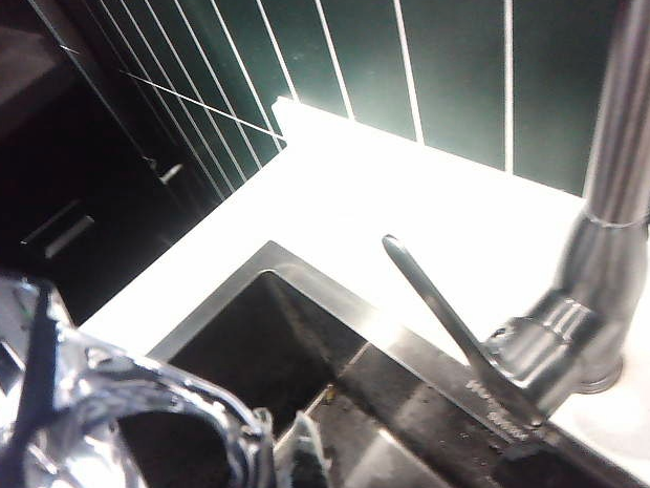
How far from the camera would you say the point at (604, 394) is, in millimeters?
The range from the camera to the point at (604, 394) is 282 millimeters.
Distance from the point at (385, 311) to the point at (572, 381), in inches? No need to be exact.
Measured point to point, the point at (572, 381) and the point at (385, 311) are 6 inches apart.
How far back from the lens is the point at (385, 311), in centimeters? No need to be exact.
The range from the camera to the point at (385, 311) is 36 centimeters.
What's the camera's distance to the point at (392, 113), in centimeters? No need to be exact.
The z-distance from the camera to the point at (392, 113) is 38 centimeters.
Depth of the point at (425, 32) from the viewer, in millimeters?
The point at (425, 32) has a depth from the camera of 303 millimeters.
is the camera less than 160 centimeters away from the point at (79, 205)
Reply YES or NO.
YES
